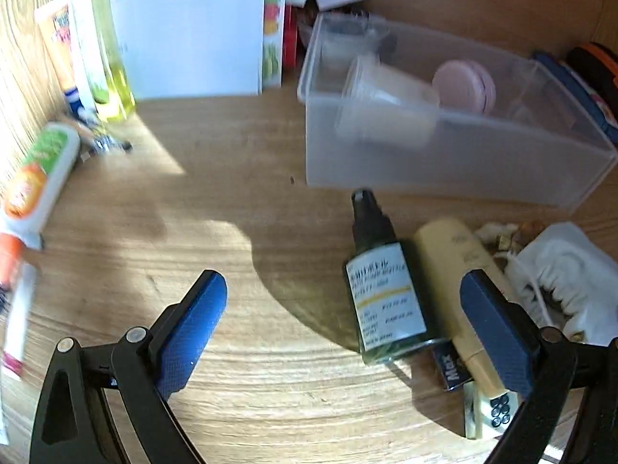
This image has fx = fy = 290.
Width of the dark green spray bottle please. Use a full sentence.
The width of the dark green spray bottle is 34 millimeters.
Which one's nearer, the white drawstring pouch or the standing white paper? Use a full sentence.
Looking at the white drawstring pouch and the standing white paper, what sits nearer the lens is the white drawstring pouch.
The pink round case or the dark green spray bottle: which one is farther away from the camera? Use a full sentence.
Between the dark green spray bottle and the pink round case, the one that lies farther from the camera is the pink round case.
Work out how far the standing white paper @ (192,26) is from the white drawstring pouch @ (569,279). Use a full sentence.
Between the standing white paper and the white drawstring pouch, the distance is 340 millimeters.
